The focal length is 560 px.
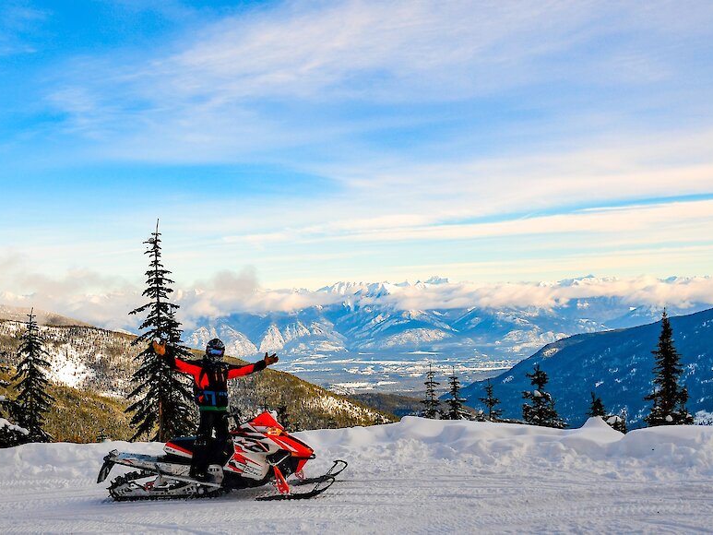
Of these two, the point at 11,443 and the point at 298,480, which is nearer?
the point at 298,480

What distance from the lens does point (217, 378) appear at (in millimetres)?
10809

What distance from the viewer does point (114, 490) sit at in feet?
34.8

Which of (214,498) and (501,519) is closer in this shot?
(501,519)

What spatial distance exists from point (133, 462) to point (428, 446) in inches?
268

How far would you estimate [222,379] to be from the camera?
1084 cm

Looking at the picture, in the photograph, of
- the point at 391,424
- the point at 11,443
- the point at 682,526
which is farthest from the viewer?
the point at 11,443

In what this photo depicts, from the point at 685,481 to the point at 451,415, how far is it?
32.8 meters

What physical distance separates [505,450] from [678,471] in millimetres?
3450

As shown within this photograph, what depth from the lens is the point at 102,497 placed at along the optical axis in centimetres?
1101

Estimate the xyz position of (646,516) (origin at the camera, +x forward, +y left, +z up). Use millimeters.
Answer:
(8188, -4200, -3608)

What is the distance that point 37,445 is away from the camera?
14745 mm

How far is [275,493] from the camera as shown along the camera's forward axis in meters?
10.8

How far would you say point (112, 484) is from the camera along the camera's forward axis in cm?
1064

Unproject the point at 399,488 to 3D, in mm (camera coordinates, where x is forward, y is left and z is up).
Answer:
(10556, -812, -4142)

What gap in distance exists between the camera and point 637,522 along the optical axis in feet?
25.8

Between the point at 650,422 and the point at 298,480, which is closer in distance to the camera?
the point at 298,480

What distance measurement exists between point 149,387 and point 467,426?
21.6 meters

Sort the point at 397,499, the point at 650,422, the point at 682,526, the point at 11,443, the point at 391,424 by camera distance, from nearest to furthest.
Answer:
1. the point at 682,526
2. the point at 397,499
3. the point at 391,424
4. the point at 11,443
5. the point at 650,422

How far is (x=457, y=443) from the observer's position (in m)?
13.6

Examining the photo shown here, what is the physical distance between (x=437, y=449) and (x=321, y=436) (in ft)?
12.5

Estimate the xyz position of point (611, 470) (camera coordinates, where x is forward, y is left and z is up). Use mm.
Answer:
(10956, -4941, -3952)

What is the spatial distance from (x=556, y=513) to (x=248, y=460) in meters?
5.43
